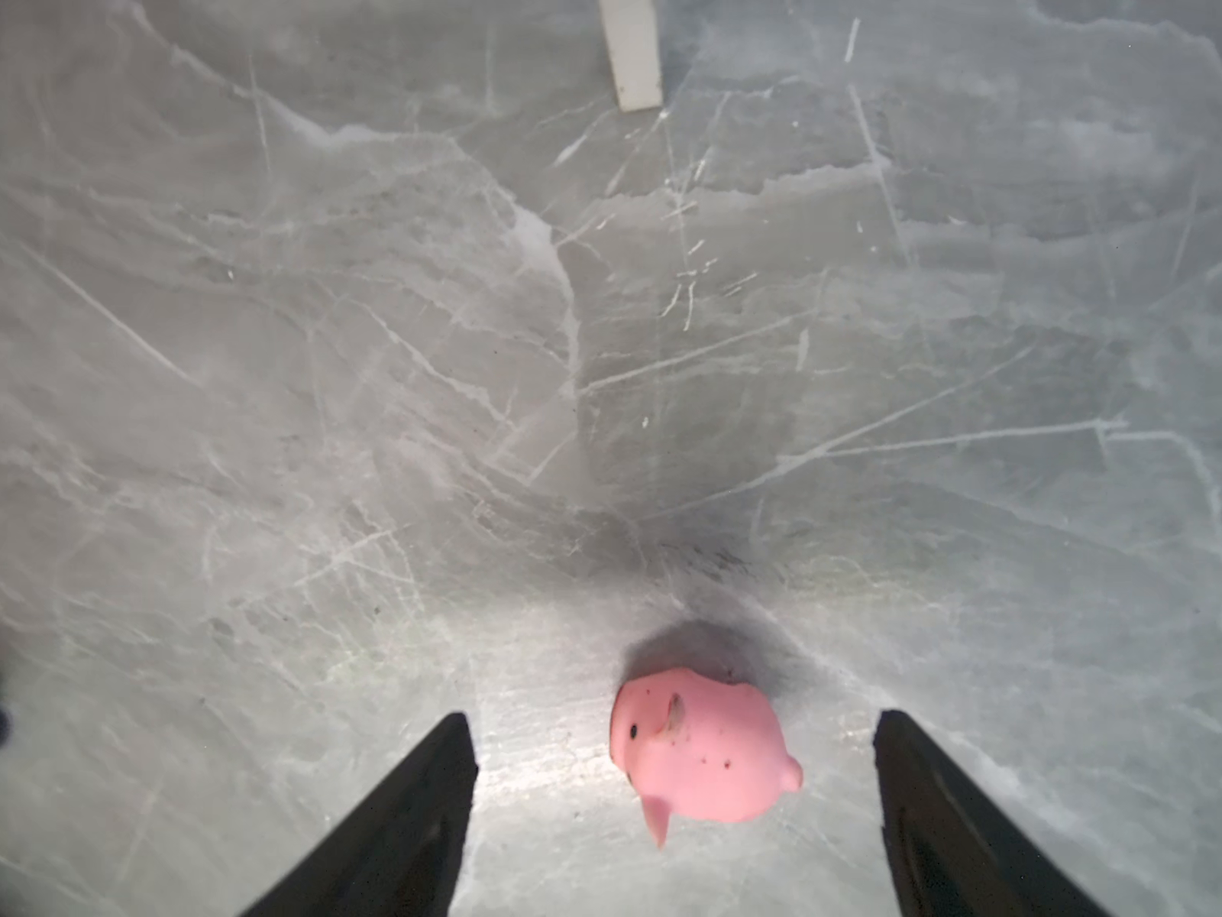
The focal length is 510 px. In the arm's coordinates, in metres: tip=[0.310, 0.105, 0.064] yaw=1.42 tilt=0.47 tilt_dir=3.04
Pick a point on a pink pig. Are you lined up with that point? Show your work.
Pink pig: at (699, 753)
Where the gripper would land: (684, 635)
Offset right in the image ≈ 0.004 m
Offset up in the image ≈ -0.019 m
Image right, in the arm's axes = (cos(yaw), sin(yaw)) = (cos(1.42), sin(1.42)) = (0.150, 0.989)
Image up, in the arm's axes = (-sin(yaw), cos(yaw)) = (-0.989, 0.150)
Move = offset right * image right + offset up * image up = 0.004 * (0.150, 0.989) + (-0.019) * (-0.989, 0.150) = (0.019, 0.001) m
Target = tip + move = (0.310, 0.105) + (0.019, 0.001) = (0.329, 0.106) m
Length of the move = sqrt(0.019^2 + 0.001^2) = 0.019 m
Lined up (within 0.02 m)? 0.019 < 0.02, so yes
